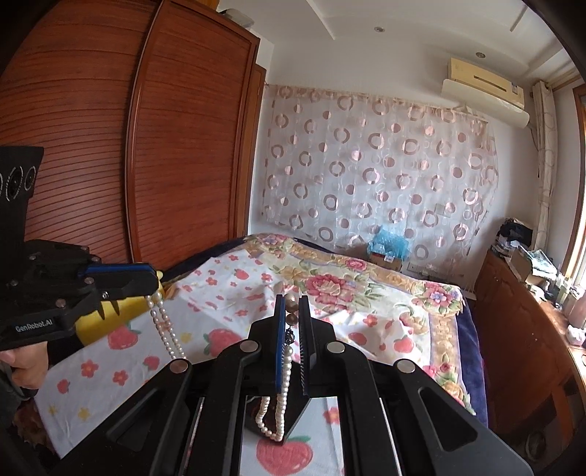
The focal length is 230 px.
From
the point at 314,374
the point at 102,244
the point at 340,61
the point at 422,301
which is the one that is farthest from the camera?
the point at 340,61

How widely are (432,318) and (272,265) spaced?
3.030 ft

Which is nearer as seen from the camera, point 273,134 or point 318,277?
point 318,277

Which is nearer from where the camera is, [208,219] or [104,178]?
[104,178]

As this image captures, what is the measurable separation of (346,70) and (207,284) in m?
2.144

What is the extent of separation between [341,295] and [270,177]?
157.7 centimetres

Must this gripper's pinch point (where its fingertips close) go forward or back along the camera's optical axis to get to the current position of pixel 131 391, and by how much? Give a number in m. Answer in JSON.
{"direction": "forward", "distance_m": 0.120}

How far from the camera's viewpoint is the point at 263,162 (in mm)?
2228

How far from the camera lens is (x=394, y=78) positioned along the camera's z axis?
4.765 ft

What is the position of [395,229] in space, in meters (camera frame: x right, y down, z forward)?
(0.945, -0.161, 1.910)

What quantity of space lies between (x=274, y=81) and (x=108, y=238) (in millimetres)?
2148

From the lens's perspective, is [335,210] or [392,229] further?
[335,210]

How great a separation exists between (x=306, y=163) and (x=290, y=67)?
1.095 meters

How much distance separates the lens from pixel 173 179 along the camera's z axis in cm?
92.1

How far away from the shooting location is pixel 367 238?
2046mm

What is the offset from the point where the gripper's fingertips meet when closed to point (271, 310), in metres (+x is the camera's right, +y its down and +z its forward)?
(-0.075, 0.191, 0.655)

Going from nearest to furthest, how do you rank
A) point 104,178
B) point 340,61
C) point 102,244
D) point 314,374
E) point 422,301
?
point 314,374
point 104,178
point 102,244
point 422,301
point 340,61

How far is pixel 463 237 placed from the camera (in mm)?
1580

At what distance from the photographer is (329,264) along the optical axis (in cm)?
137.1

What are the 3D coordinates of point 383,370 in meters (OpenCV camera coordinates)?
(0.034, 0.046, 0.069)

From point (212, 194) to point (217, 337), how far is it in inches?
37.74

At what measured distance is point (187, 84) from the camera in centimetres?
75.9

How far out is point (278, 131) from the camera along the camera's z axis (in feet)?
6.745

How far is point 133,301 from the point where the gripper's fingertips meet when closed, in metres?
0.695

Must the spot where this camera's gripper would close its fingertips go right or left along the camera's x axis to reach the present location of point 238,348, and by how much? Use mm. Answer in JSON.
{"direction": "left", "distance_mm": 21}

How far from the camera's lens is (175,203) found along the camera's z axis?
3.207 feet

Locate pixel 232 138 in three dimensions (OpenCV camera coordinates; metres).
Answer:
(-0.351, -0.635, 1.184)
